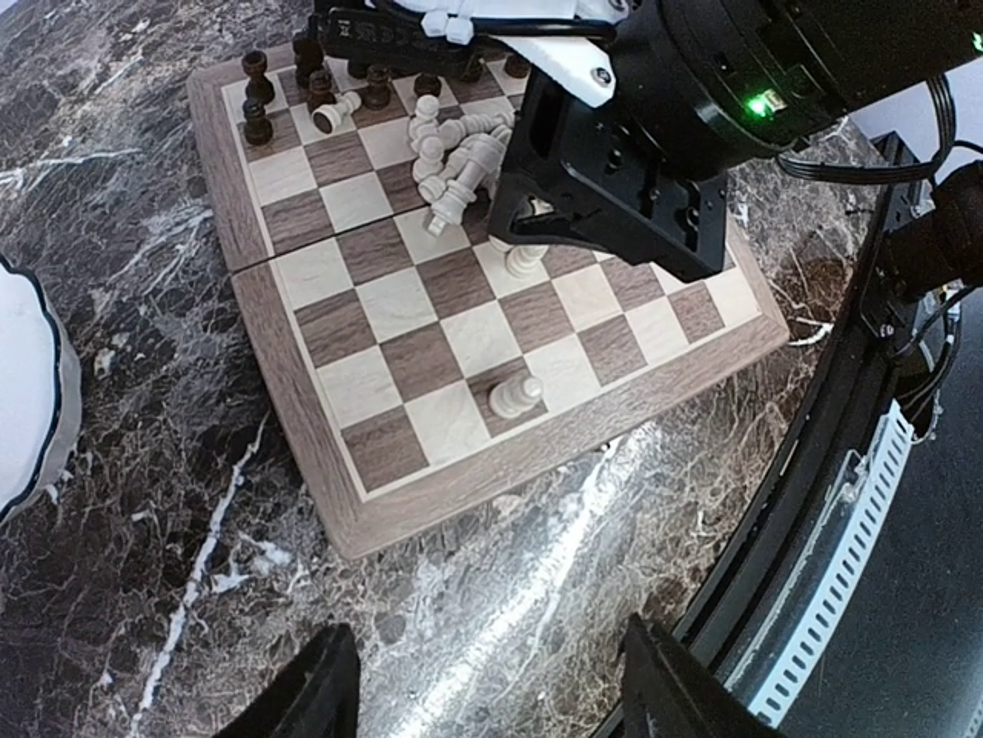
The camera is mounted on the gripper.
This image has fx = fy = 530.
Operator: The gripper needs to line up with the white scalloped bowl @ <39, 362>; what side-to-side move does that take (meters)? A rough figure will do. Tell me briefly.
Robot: 0.20m to the left, more or less.
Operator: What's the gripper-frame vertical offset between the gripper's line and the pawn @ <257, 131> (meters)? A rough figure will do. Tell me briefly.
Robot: Should be 0.10m up.
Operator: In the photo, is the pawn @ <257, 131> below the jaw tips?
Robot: No.
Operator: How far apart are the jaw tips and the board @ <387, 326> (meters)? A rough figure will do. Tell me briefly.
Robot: The gap is 0.17m.
